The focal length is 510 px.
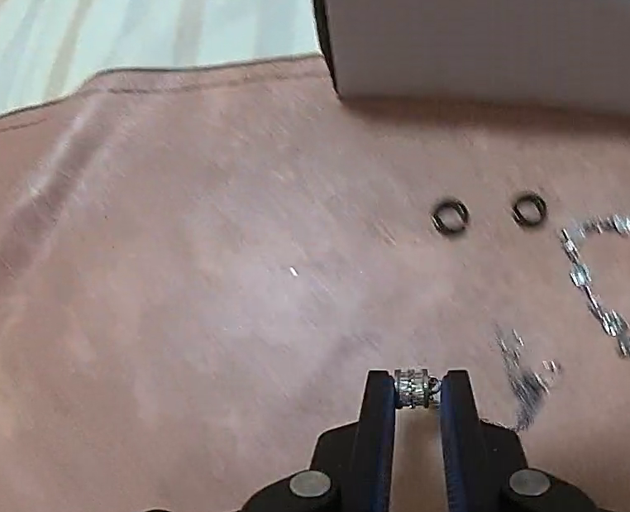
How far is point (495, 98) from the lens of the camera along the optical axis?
191 millimetres

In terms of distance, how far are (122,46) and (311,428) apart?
8.03 inches

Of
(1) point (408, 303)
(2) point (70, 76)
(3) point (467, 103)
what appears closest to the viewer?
(1) point (408, 303)

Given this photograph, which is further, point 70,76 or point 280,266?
point 70,76

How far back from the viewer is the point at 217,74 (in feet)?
0.72

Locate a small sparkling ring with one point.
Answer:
(416, 388)

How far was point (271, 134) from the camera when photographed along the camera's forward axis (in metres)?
0.20

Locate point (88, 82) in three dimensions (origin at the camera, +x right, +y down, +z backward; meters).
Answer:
(-0.118, -0.086, -0.230)

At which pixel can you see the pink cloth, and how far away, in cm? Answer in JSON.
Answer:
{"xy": [160, 312], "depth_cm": 18.7}

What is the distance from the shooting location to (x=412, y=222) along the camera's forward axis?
0.604 ft

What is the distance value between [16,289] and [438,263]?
0.595ft

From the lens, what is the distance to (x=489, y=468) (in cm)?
7.6

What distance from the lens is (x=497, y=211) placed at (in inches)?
7.10

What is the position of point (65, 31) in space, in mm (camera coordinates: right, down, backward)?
(-150, -125, -247)

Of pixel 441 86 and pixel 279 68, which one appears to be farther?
pixel 279 68

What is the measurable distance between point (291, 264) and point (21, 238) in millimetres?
130

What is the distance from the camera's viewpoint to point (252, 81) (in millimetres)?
214

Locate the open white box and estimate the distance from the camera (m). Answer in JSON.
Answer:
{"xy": [541, 55], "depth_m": 0.160}

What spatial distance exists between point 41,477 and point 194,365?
8.7 cm

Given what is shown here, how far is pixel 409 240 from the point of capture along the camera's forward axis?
0.596 ft
